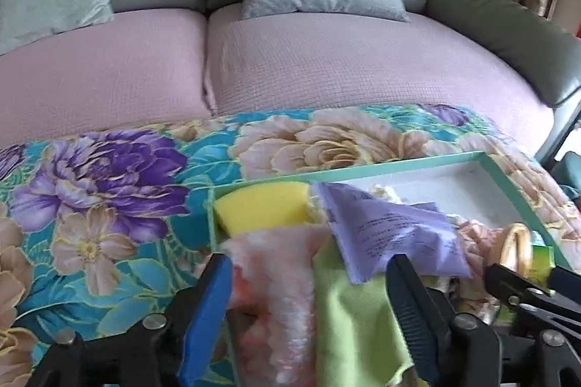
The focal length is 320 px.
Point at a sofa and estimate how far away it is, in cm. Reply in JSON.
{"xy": [309, 73], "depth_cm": 46.0}
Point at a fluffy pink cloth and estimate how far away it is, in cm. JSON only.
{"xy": [278, 320], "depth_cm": 14.3}
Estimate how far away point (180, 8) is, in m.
0.722
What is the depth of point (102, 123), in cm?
33.4
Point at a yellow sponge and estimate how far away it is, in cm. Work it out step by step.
Location: (262, 204)
Opposite edges: (216, 215), (308, 198)
Span in pixels = sqrt((308 - 216)^2 + (215 - 198)^2) = 94 px
Actual span: about 6.9 cm
Depth = focal length * actual span / span in pixels = 320 * 6.9 / 94 = 23.5 cm
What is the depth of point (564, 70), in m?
0.572
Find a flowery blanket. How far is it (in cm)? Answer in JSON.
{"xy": [50, 238], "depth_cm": 20.9}
